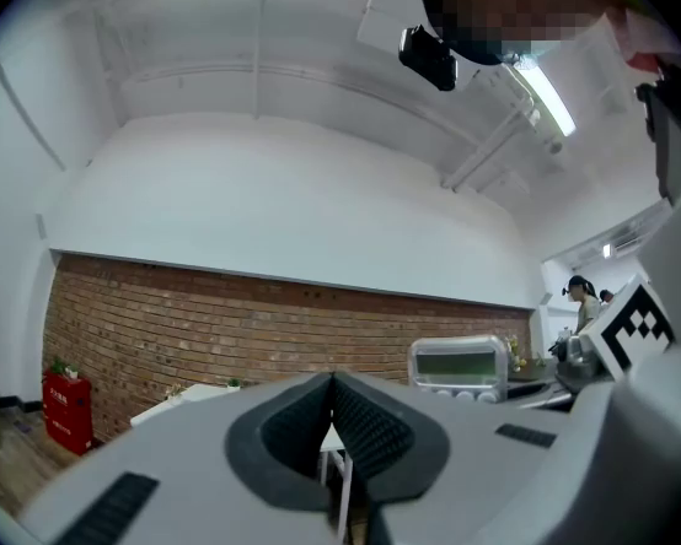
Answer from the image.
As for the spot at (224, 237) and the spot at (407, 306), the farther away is the spot at (407, 306).
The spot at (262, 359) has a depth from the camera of ninety-six centimetres.
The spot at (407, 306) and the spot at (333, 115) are one hundred ninety-three centimetres apart.
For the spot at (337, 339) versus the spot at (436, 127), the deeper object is the spot at (436, 127).
